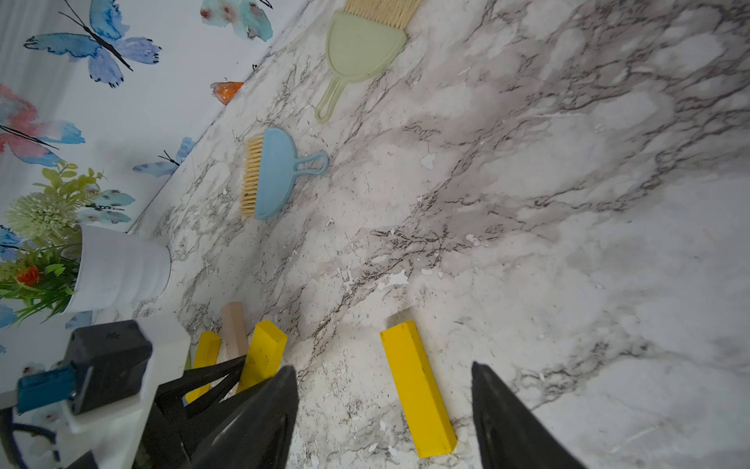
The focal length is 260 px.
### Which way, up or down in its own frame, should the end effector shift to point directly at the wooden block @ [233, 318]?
Down

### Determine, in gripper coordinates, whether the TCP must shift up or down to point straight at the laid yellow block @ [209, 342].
Down

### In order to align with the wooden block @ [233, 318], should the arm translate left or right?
Left

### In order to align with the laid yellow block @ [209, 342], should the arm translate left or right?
Left

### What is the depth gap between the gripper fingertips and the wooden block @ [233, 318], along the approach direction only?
Approx. 0.198 m

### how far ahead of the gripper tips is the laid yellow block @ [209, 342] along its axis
Approx. 0.195 m

